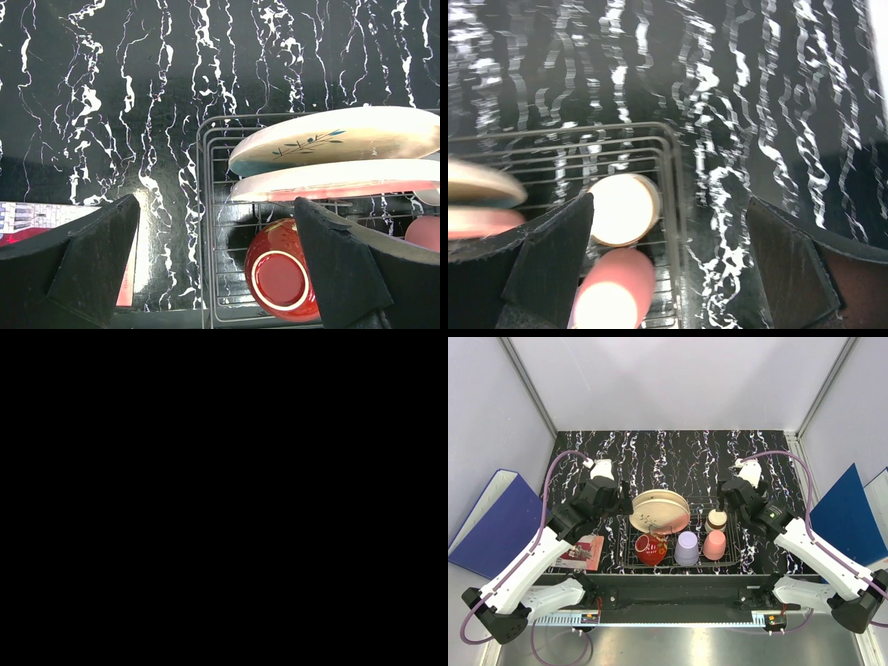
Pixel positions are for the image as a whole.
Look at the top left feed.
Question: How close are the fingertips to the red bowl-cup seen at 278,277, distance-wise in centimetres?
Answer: The fingertips are 16.5 cm from the red bowl-cup seen at 278,277.

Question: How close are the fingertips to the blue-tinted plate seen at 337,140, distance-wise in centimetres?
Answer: The fingertips are 14.1 cm from the blue-tinted plate seen at 337,140.

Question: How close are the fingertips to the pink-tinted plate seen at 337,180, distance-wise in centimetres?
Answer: The fingertips are 9.0 cm from the pink-tinted plate seen at 337,180.

